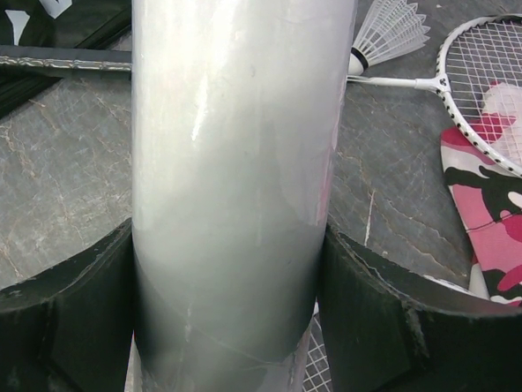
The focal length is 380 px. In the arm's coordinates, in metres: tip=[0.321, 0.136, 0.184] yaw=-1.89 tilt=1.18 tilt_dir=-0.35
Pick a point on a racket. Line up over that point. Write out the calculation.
Racket: at (518, 83)
Going straight down, the gripper lands at: (228, 224)
Error right in the image ≈ 0.289 m
Error up in the image ≈ 0.169 m
Image right, in the arm's axes = (cos(yaw), sin(yaw)) = (cos(-1.89), sin(-1.89)) = (-0.314, -0.949)
Image up, in the arm's axes = (-sin(yaw), cos(yaw)) = (0.949, -0.314)
Move = error right × image right + error up × image up = 0.289 × (-0.314, -0.949) + 0.169 × (0.949, -0.314) = (0.070, -0.327) m
New position = tip + move = (0.321, 0.136) + (0.070, -0.327) = (0.391, -0.191) m
Length of the move = √(0.070² + (-0.327)²) = 0.334 m
Already lined up (within 0.02 m)? 0.334 ≥ 0.02, so no
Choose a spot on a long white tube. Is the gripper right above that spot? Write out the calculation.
Long white tube: at (243, 30)
Going straight down, the gripper lands at: (228, 224)
Error right in the image ≈ 0.000 m
Error up in the image ≈ 0.029 m
Image right, in the arm's axes = (cos(yaw), sin(yaw)) = (cos(-1.89), sin(-1.89)) = (-0.314, -0.949)
Image up, in the arm's axes = (-sin(yaw), cos(yaw)) = (0.949, -0.314)
Move = error right × image right + error up × image up = 0.000 × (-0.314, -0.949) + 0.029 × (0.949, -0.314) = (0.028, -0.009) m
New position = tip + move = (0.321, 0.136) + (0.028, -0.009) = (0.349, 0.127) m
Length of the move = √(0.028² + (-0.009)²) = 0.029 m
Lined up (within 0.02 m)? 0.029 ≥ 0.02, so no
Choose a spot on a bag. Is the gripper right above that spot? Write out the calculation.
Bag: at (41, 7)
Going straight down, the gripper lands at: (228, 224)
Error right in the image ≈ -0.171 m
Error up in the image ≈ 0.236 m
Image right, in the arm's axes = (cos(yaw), sin(yaw)) = (cos(-1.89), sin(-1.89)) = (-0.314, -0.949)
Image up, in the arm's axes = (-sin(yaw), cos(yaw)) = (0.949, -0.314)
Move = error right × image right + error up × image up = -0.171 × (-0.314, -0.949) + 0.236 × (0.949, -0.314) = (0.278, 0.088) m
New position = tip + move = (0.321, 0.136) + (0.278, 0.088) = (0.599, 0.224) m
Length of the move = √(0.278² + 0.088²) = 0.292 m
Lined up (within 0.02 m)? 0.292 ≥ 0.02, so no
